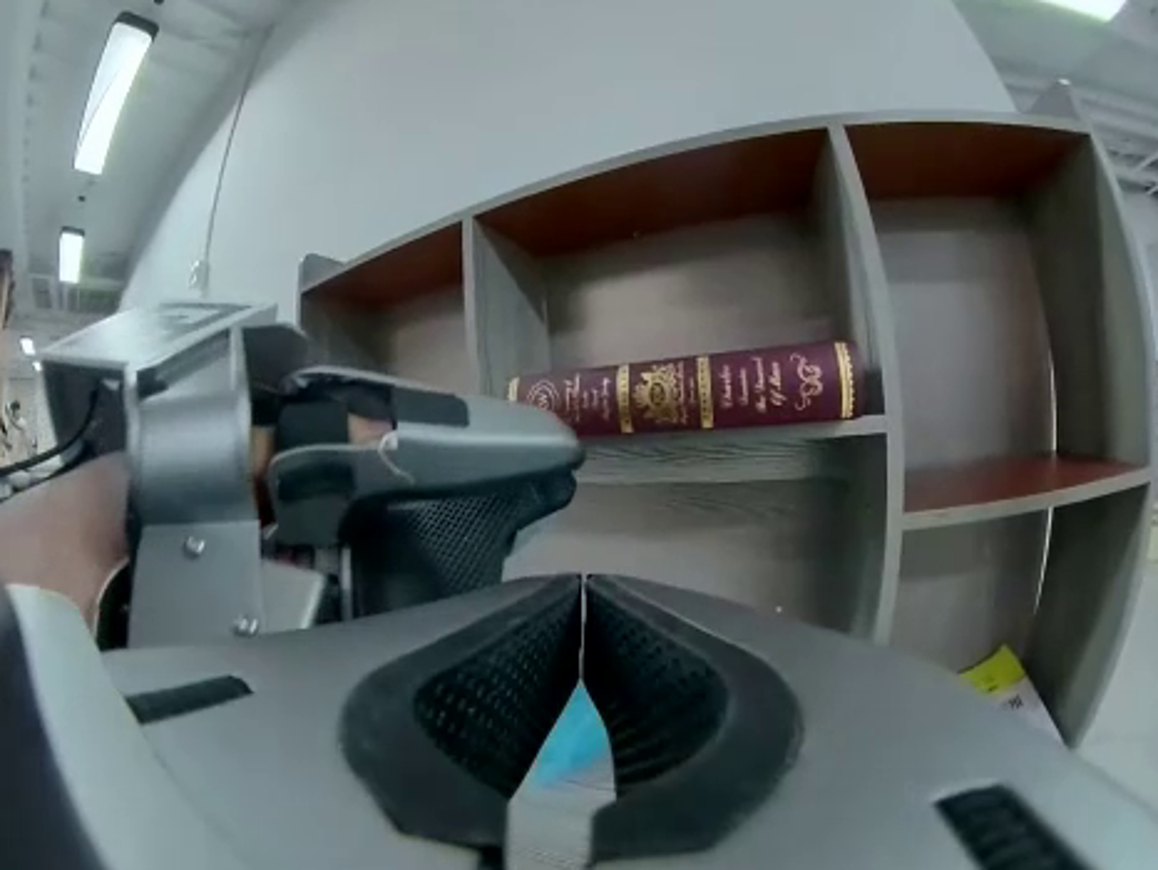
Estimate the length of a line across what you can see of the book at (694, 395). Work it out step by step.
Real span ≈ 4.3 cm
Opposite edges: (691, 357), (697, 431)
Span in the image = √((697 - 691)² + (431 - 357)²) = 74 px
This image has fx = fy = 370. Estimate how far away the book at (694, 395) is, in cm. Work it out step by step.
Distance from the camera = focal length × real span / span in the image = 370 × 4.3 / 74 = 21.5 cm
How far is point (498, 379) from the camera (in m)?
0.334
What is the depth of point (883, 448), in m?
0.205
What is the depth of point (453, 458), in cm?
9.7
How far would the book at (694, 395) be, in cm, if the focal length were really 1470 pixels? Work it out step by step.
Distance from the camera = focal length × real span / span in the image = 1470 × 4.3 / 74 = 85.4 cm
